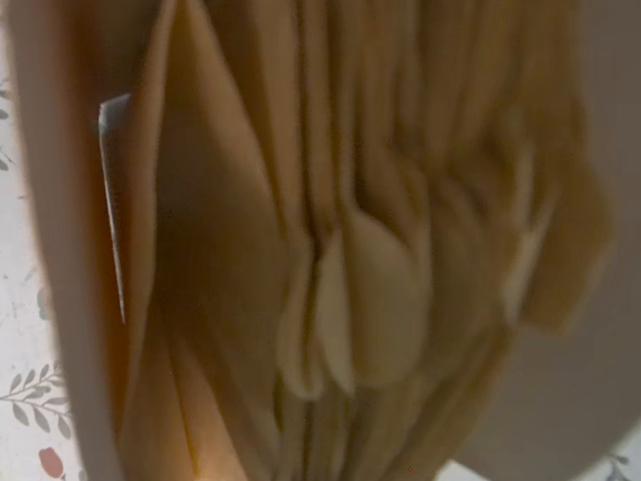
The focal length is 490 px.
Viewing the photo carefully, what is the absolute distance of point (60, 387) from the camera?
133mm

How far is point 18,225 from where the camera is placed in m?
0.128

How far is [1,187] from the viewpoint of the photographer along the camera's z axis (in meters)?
0.126

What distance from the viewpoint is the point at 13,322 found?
0.420 feet
